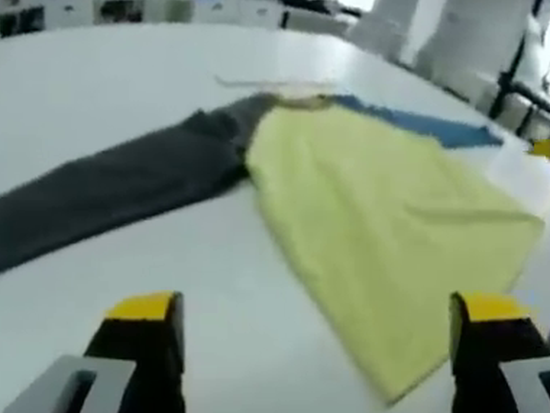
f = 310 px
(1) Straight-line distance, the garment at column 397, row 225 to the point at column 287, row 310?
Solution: My estimate is 150 mm.
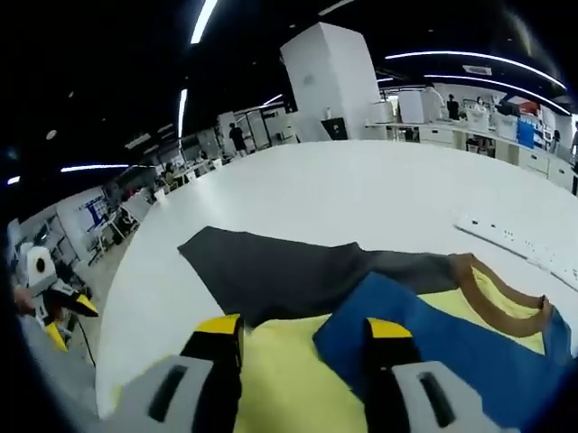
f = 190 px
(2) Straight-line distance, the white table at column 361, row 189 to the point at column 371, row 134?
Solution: My estimate is 2371 mm.
